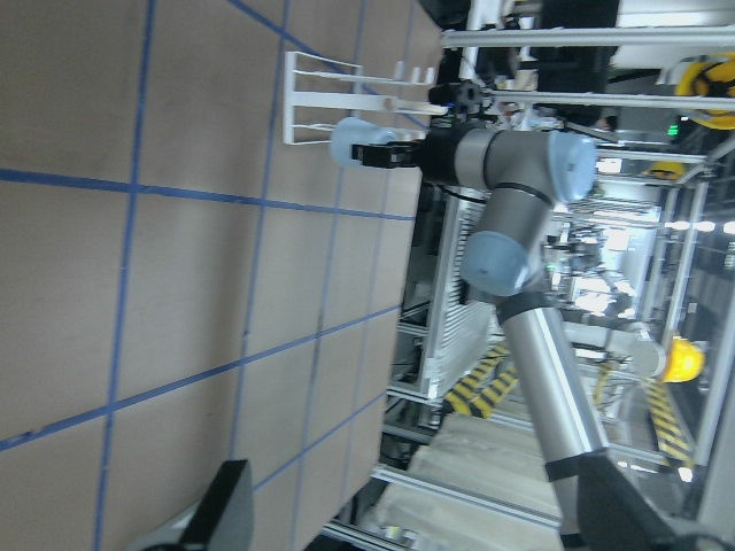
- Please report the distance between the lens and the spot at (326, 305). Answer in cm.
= 103.9
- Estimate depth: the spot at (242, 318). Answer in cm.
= 78.8
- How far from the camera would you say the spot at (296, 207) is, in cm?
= 87.1
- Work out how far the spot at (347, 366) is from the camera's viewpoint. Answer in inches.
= 46.7
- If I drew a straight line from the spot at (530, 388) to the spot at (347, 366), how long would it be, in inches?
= 23.6
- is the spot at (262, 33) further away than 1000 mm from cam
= No.
